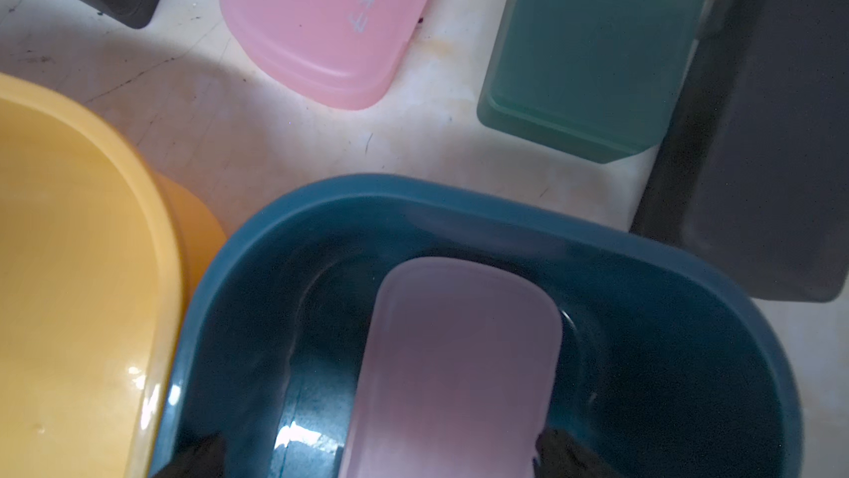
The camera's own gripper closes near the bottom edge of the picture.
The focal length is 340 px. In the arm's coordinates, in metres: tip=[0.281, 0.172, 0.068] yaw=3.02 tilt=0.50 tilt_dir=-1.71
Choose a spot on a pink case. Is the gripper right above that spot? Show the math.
Pink case: pixel (326, 30)
Going straight down, the gripper lands at: (387, 408)
Offset right in the picture ≈ -0.027 m
Offset up in the picture ≈ 0.145 m
Picture right, in the arm's axes = (cos(yaw), sin(yaw)) = (cos(3.02), sin(3.02)) = (-0.993, 0.121)
Picture up, in the arm's axes = (-sin(yaw), cos(yaw)) = (-0.121, -0.993)
Move = offset right × picture right + offset up × picture up = -0.027 × (-0.993, 0.121) + 0.145 × (-0.121, -0.993) = (0.009, -0.147) m
New position = tip + move = (0.281, 0.172) + (0.009, -0.147) = (0.290, 0.025) m
Length of the move = √(0.009² + (-0.147)²) = 0.147 m
Lined up (within 0.02 m)? 0.147 ≥ 0.02, so no
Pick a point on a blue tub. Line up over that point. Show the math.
Blue tub: pixel (664, 320)
Going straight down, the gripper lands at: (387, 408)
Offset right in the picture ≈ 0.092 m
Offset up in the picture ≈ 0.037 m
Picture right, in the arm's axes = (cos(yaw), sin(yaw)) = (cos(3.02), sin(3.02)) = (-0.993, 0.121)
Picture up, in the arm's axes = (-sin(yaw), cos(yaw)) = (-0.121, -0.993)
Move = offset right × picture right + offset up × picture up = 0.092 × (-0.993, 0.121) + 0.037 × (-0.121, -0.993) = (-0.096, -0.026) m
New position = tip + move = (0.281, 0.172) + (-0.096, -0.026) = (0.185, 0.146) m
Length of the move = √((-0.096)² + (-0.026)²) = 0.099 m
Lined up to begin with (within 0.02 m)? 0.099 ≥ 0.02, so no
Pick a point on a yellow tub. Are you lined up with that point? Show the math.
Yellow tub: pixel (57, 250)
Going straight down, the gripper lands at: (387, 408)
Offset right in the picture ≈ -0.147 m
Offset up in the picture ≈ 0.060 m
Picture right, in the arm's axes = (cos(yaw), sin(yaw)) = (cos(3.02), sin(3.02)) = (-0.993, 0.121)
Picture up, in the arm's axes = (-sin(yaw), cos(yaw)) = (-0.121, -0.993)
Move = offset right × picture right + offset up × picture up = -0.147 × (-0.993, 0.121) + 0.060 × (-0.121, -0.993) = (0.139, -0.077) m
New position = tip + move = (0.281, 0.172) + (0.139, -0.077) = (0.420, 0.095) m
Length of the move = √(0.139² + (-0.077)²) = 0.159 m
Lined up (within 0.02 m)? 0.159 ≥ 0.02, so no
